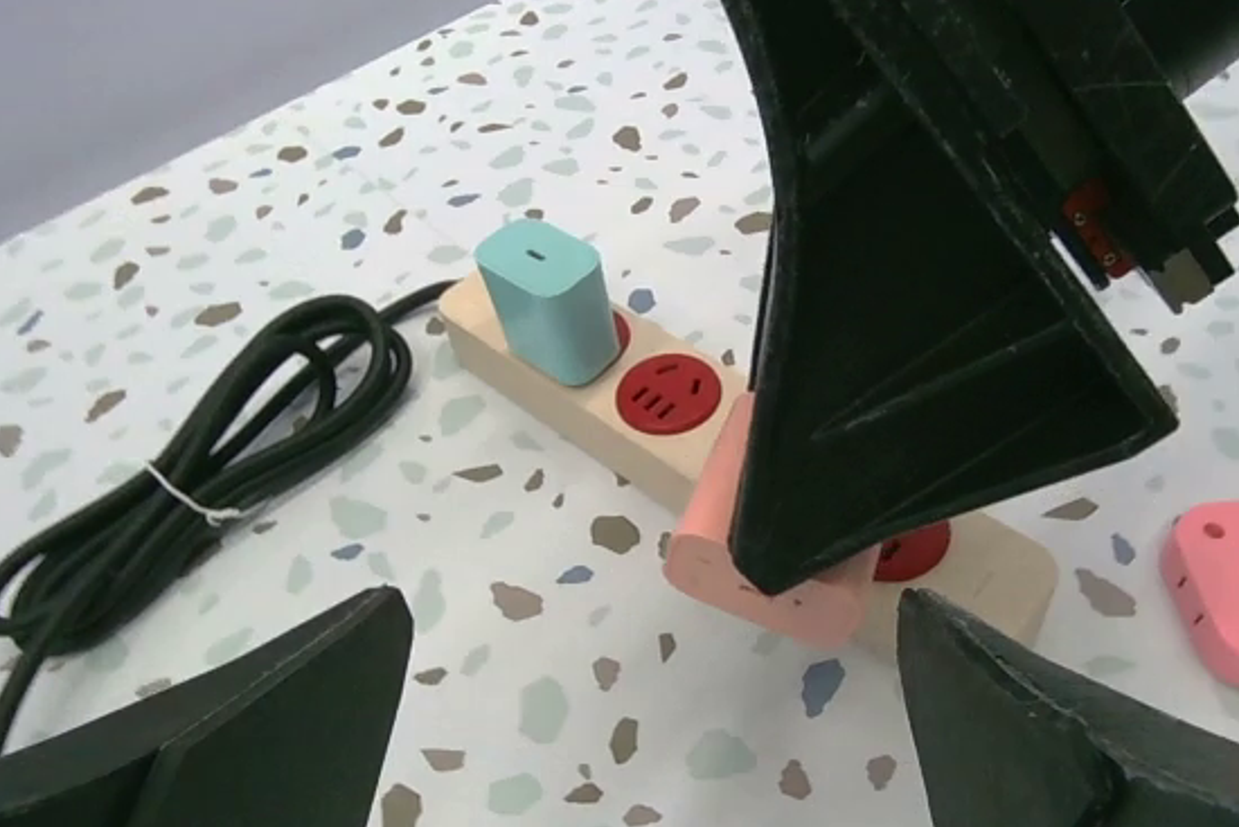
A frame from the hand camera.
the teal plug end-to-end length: 5.8cm.
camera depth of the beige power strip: 25.2cm.
